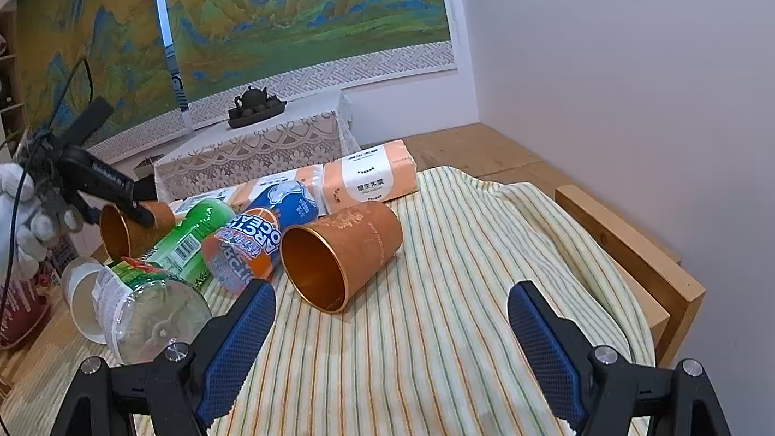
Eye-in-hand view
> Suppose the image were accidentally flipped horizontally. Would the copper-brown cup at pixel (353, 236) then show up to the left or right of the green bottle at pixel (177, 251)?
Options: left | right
left
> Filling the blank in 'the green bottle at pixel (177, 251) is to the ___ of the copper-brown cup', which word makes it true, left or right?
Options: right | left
left
